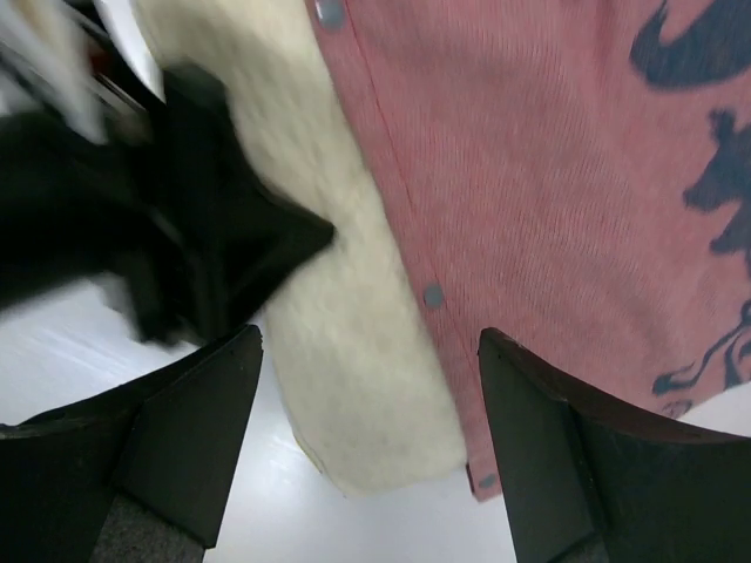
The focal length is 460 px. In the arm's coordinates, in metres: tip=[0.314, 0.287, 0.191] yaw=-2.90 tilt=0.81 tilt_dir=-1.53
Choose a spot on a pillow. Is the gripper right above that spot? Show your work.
Pillow: at (342, 353)
Going straight down, the gripper lands at: (335, 303)
Error right in the picture ≈ 0.004 m
Error up in the picture ≈ -0.027 m
Picture right, in the arm's axes = (cos(yaw), sin(yaw)) = (cos(-2.90), sin(-2.90)) = (-0.971, -0.239)
Picture up, in the arm's axes = (-sin(yaw), cos(yaw)) = (0.239, -0.971)
Move = error right * picture right + error up * picture up = 0.004 * (-0.971, -0.239) + (-0.027) * (0.239, -0.971) = (-0.010, 0.025) m
Goal = tip + move = (0.314, 0.287) + (-0.010, 0.025) = (0.304, 0.312) m
Distance to move = sqrt((-0.010)^2 + 0.025^2) = 0.027 m
Lined up (within 0.02 m)? 0.027 >= 0.02, so no
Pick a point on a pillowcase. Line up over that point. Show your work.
Pillowcase: at (528, 176)
Going straight down, the gripper lands at: (335, 303)
Error right in the picture ≈ 0.099 m
Error up in the picture ≈ 0.064 m
Picture right, in the arm's axes = (cos(yaw), sin(yaw)) = (cos(-2.90), sin(-2.90)) = (-0.971, -0.239)
Picture up, in the arm's axes = (-sin(yaw), cos(yaw)) = (0.239, -0.971)
Move = error right * picture right + error up * picture up = 0.099 * (-0.971, -0.239) + 0.064 * (0.239, -0.971) = (-0.081, -0.086) m
Goal = tip + move = (0.314, 0.287) + (-0.081, -0.086) = (0.233, 0.201) m
Distance to move = sqrt((-0.081)^2 + (-0.086)^2) = 0.118 m
Already lined up (within 0.02 m)? 0.118 >= 0.02, so no
